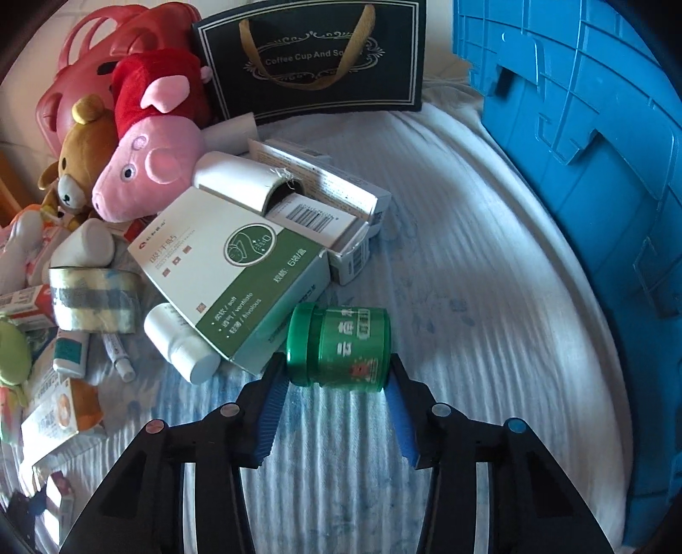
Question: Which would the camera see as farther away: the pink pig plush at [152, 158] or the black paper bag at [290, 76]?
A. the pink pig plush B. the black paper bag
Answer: B. the black paper bag

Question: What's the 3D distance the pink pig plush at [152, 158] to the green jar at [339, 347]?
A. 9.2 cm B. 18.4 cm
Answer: B. 18.4 cm

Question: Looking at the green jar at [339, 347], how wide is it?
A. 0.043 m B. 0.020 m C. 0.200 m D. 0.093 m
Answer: A. 0.043 m

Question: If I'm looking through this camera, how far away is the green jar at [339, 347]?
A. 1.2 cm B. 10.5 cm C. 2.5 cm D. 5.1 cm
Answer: B. 10.5 cm

